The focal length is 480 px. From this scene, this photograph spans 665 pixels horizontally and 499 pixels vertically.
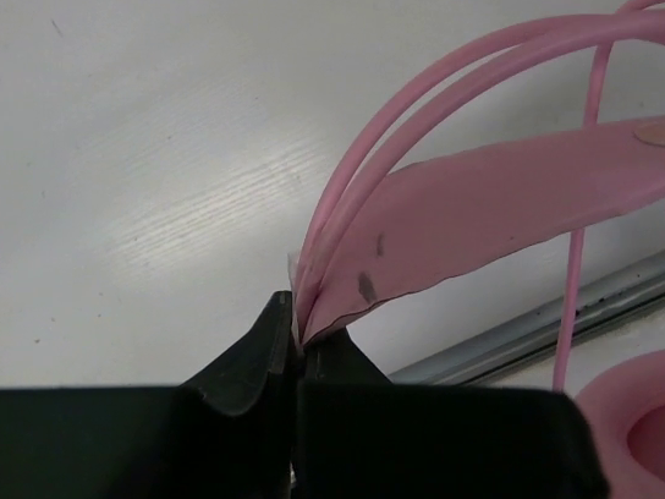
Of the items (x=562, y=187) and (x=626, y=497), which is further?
(x=626, y=497)

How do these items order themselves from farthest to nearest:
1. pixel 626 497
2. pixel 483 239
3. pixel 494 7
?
pixel 494 7 → pixel 626 497 → pixel 483 239

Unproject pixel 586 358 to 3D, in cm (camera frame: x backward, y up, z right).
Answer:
(-40.7, -9.3, 21.5)

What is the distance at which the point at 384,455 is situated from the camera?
1.24 inches

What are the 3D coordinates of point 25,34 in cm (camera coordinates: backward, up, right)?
(-38.1, 17.3, -24.8)

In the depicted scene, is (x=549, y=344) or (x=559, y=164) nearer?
(x=559, y=164)

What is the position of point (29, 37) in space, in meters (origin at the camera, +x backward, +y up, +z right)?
(-0.381, 0.171, -0.244)

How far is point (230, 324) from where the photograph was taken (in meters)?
0.416

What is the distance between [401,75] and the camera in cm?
38.1

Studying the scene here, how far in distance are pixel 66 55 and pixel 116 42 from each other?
0.141 feet

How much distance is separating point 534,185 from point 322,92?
0.304 meters

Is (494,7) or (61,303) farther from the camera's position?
(61,303)

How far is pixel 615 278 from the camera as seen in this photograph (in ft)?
1.322

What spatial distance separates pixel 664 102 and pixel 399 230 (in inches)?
15.12

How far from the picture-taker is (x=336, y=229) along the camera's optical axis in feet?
0.356

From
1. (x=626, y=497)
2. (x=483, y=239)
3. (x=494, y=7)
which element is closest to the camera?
(x=483, y=239)

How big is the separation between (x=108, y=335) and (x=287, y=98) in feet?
0.845

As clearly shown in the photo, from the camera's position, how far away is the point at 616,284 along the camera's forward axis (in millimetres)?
404

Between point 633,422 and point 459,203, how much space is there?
15.8cm

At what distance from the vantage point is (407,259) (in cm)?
10.4

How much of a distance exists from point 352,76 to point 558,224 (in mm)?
314

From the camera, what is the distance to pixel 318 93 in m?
0.385

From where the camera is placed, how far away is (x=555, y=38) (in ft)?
0.330
